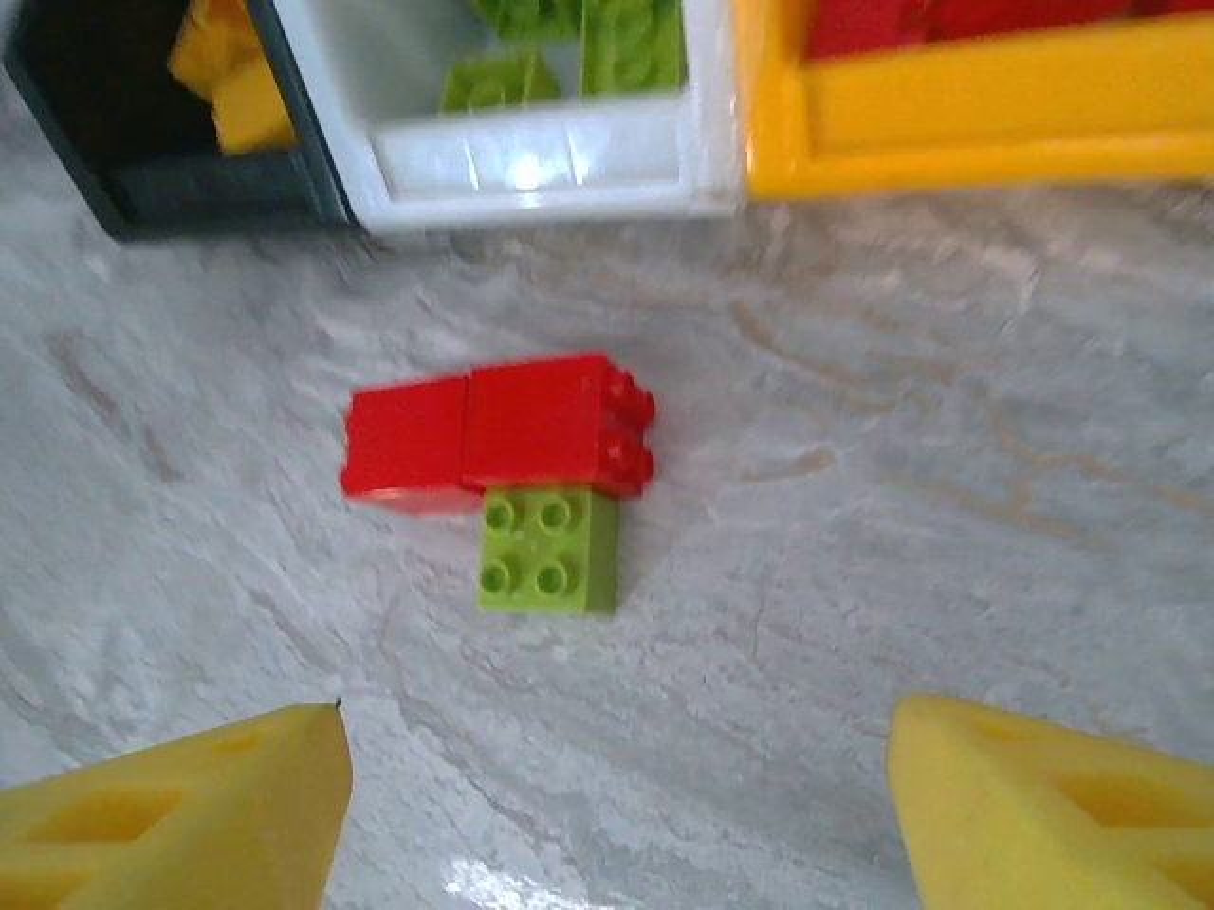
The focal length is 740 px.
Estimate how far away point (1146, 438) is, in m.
0.163
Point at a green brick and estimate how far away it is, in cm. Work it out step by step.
Location: (551, 535)
Edge pixels: (483, 547), (616, 551)
Span in the image = sqrt((616 - 483)**2 + (551 - 547)**2) = 133 px
Physical span ~ 3.5 cm
Depth = focal length * physical span / span in the image = 740 * 3.5 / 133 = 19.5 cm
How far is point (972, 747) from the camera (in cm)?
7.4
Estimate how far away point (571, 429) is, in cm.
18.2
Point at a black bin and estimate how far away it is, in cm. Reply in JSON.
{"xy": [86, 61], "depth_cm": 25.6}
